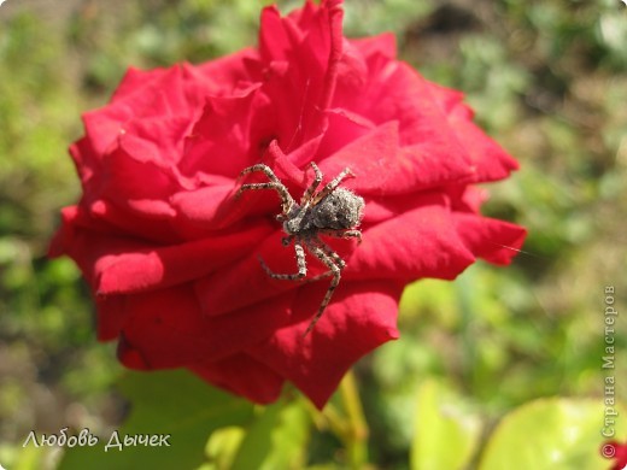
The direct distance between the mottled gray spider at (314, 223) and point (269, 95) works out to 0.9 in.
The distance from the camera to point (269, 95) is 6.1 in.
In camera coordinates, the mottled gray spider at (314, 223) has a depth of 6.2 in.
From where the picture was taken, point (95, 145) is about 6.5 in away.
